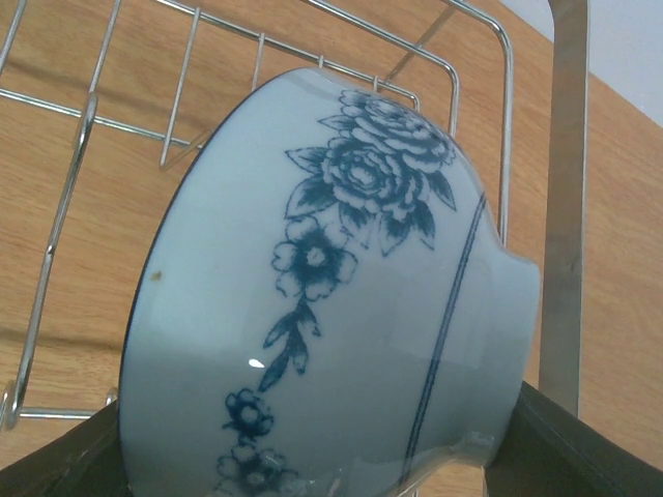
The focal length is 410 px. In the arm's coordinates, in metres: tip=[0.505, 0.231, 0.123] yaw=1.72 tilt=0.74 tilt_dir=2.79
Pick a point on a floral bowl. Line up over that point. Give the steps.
Floral bowl: at (329, 328)
Going straight down, the gripper lands at: (331, 389)
Offset right in the picture ~ -0.014 m
Offset up in the picture ~ 0.014 m
Picture right, in the arm's axes = (cos(yaw), sin(yaw)) = (cos(1.72), sin(1.72)) = (-0.149, 0.989)
Picture up, in the arm's axes = (-sin(yaw), cos(yaw)) = (-0.989, -0.149)
Move = offset right * picture right + offset up * picture up = -0.014 * (-0.149, 0.989) + 0.014 * (-0.989, -0.149) = (-0.012, -0.016) m
Target = tip + move = (0.505, 0.231) + (-0.012, -0.016) = (0.493, 0.215) m
Length of the move = sqrt((-0.012)**2 + (-0.016)**2) = 0.02000 m
Lined up before the move (within 0.02 m)? 0.02000 >= 0.02, so no
